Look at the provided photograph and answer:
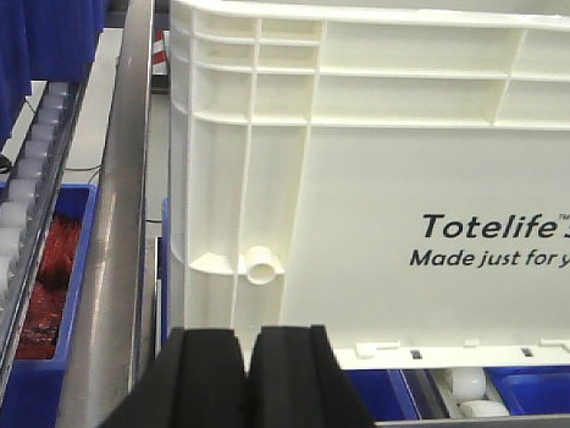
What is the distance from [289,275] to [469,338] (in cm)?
13.0

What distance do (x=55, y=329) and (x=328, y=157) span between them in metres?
0.768

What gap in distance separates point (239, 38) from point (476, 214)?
0.525 feet

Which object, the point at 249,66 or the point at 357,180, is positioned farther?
the point at 357,180

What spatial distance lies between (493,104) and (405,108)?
0.040 metres

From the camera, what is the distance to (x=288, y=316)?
1.136 feet

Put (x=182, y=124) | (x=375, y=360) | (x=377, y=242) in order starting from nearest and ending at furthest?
1. (x=182, y=124)
2. (x=377, y=242)
3. (x=375, y=360)

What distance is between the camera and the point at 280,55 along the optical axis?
0.825ft

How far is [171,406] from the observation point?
0.285 feet

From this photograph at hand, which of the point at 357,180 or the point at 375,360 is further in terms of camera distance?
the point at 375,360

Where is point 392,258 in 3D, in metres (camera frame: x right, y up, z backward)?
(0.058, -0.024, -0.333)

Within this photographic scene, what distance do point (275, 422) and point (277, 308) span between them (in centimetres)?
24.7

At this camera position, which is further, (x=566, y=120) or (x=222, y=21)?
(x=566, y=120)

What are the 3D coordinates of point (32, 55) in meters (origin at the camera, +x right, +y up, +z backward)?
(-0.272, 0.171, -0.639)

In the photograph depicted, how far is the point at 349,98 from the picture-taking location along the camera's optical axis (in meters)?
0.270

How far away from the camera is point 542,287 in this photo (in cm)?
36.6

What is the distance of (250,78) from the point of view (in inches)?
10.07

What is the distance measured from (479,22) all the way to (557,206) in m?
0.123

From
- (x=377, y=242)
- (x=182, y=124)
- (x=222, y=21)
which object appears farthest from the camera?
(x=377, y=242)

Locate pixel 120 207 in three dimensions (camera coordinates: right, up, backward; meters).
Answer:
(-0.127, 0.005, -0.459)

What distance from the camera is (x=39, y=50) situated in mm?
640

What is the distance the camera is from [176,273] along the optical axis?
1.056 ft

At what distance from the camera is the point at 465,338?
0.381m
